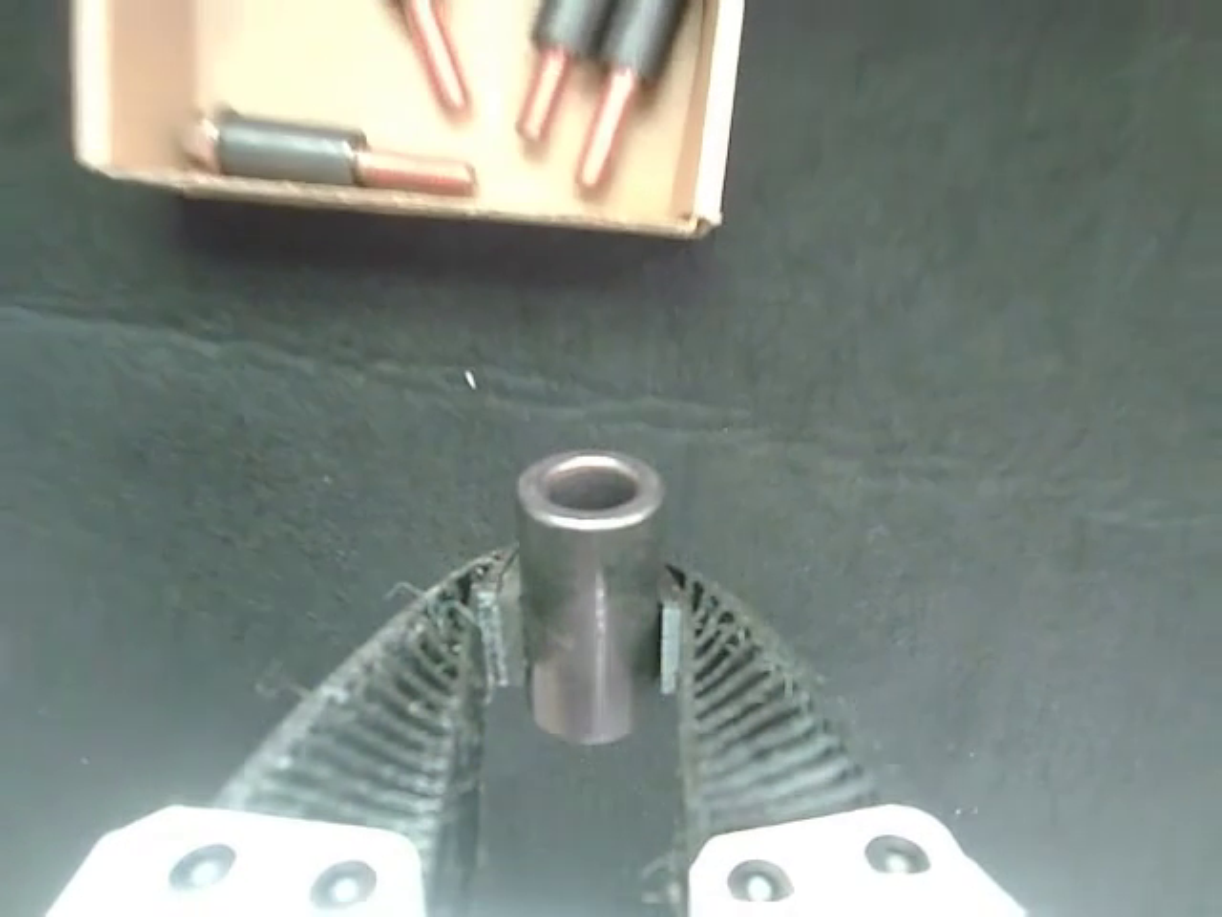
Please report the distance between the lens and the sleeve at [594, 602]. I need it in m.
It's about 0.114 metres away.
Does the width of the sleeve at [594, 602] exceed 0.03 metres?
no
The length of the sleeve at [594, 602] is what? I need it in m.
close to 0.042 metres
